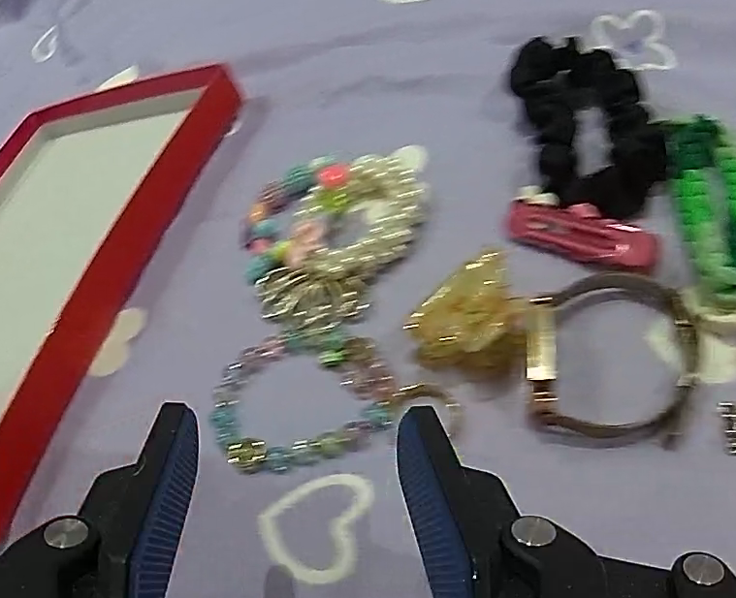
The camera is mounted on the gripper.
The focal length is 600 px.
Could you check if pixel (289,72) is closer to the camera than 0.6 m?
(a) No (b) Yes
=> b
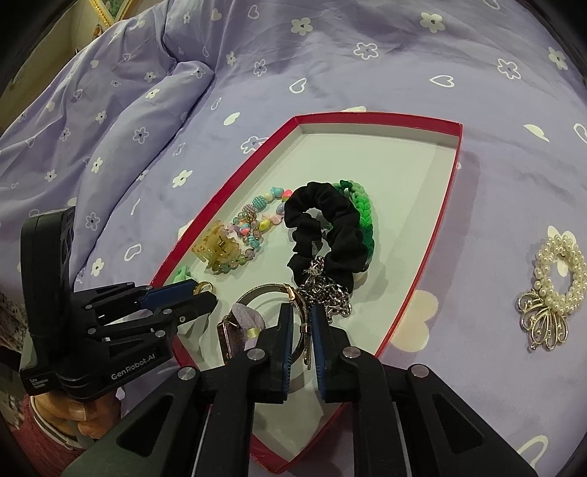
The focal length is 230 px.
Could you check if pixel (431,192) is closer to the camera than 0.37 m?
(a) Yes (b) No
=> a
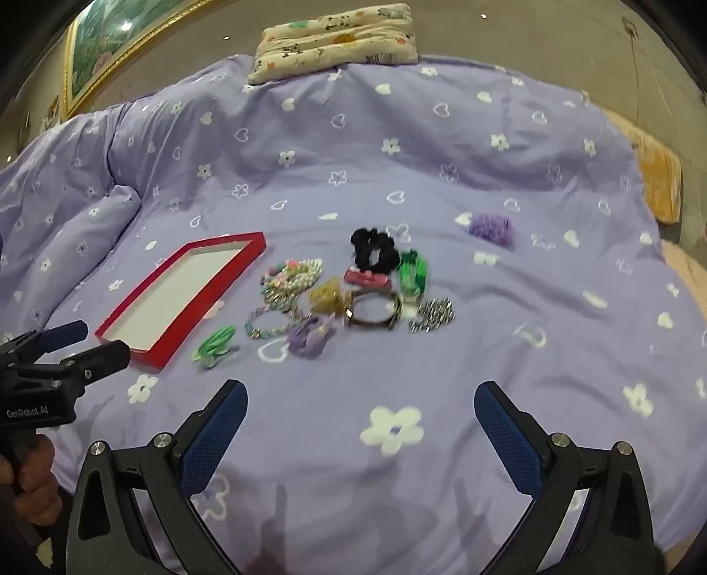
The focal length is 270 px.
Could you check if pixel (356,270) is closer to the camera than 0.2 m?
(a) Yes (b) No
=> b
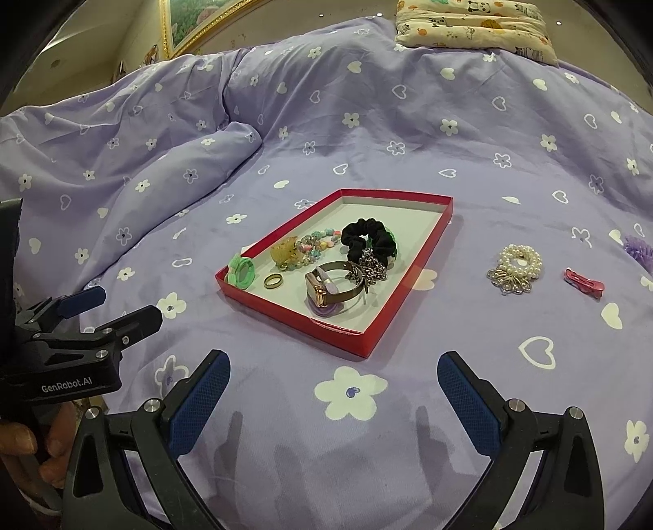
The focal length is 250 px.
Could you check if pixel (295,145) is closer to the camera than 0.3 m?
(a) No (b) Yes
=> a
